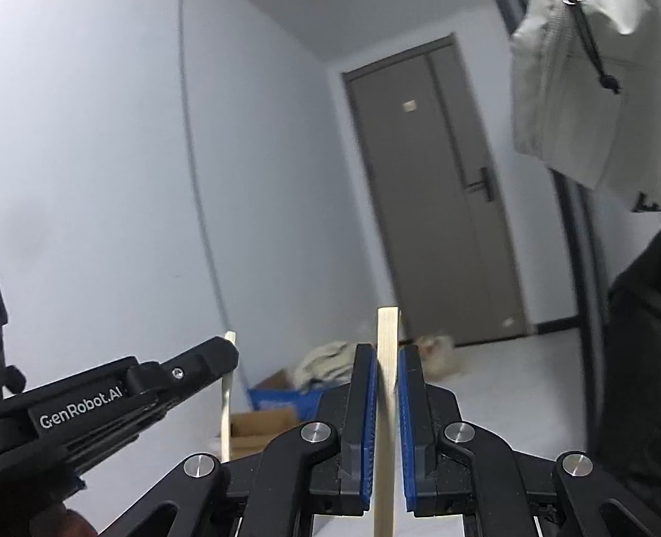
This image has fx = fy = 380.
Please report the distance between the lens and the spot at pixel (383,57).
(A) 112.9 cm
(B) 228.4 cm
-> (B) 228.4 cm
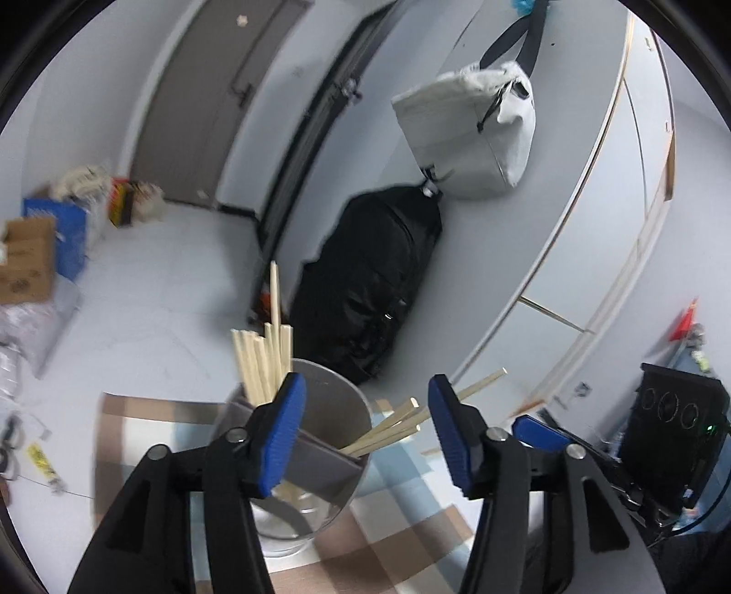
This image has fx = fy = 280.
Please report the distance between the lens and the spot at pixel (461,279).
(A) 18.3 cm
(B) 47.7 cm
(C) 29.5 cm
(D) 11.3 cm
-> (B) 47.7 cm
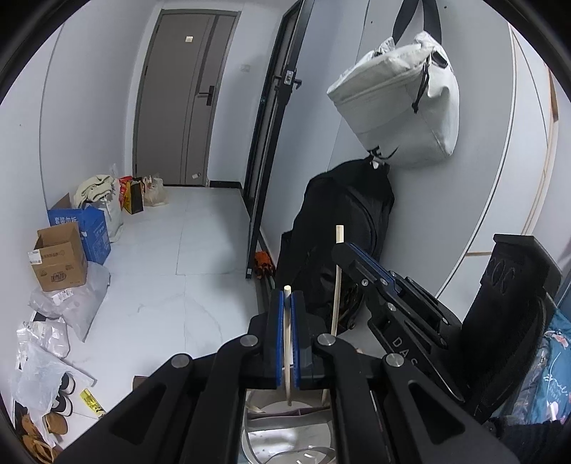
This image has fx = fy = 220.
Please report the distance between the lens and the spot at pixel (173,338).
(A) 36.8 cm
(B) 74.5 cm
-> (B) 74.5 cm
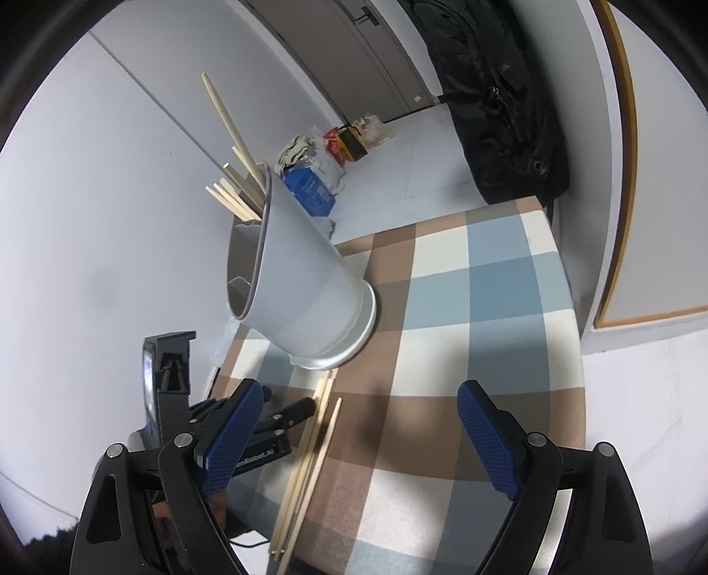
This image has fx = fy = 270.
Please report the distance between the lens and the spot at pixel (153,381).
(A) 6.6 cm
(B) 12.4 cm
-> (B) 12.4 cm
